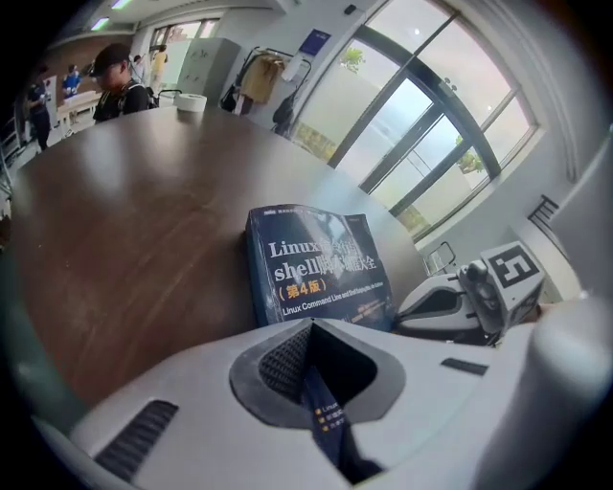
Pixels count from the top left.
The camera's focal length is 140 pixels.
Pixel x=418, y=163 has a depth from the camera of 198 cm.
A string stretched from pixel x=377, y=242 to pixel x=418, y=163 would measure 278 cm.
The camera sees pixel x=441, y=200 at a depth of 223 cm.
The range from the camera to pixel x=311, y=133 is 222 cm.
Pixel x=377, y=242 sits 37 cm from the camera.
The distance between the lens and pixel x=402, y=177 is 223 cm.
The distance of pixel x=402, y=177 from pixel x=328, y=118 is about 169 cm.
